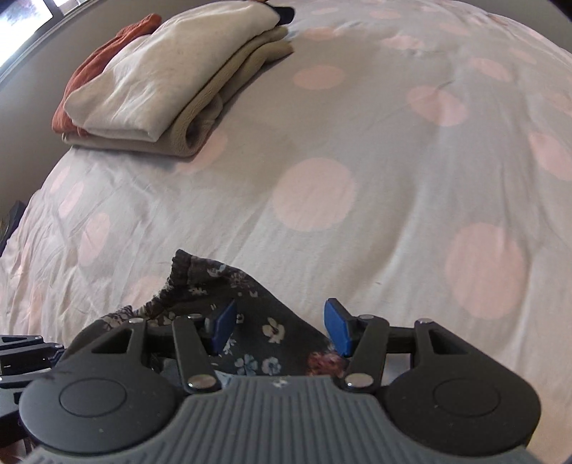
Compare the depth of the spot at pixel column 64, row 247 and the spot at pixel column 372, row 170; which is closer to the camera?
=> spot at pixel column 372, row 170
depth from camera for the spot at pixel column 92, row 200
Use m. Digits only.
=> 0.312
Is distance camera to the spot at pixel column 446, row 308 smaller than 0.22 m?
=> yes
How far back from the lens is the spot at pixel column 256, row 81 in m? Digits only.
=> 0.320
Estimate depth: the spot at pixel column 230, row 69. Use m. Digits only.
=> 0.280
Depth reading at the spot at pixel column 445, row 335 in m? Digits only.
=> 0.075
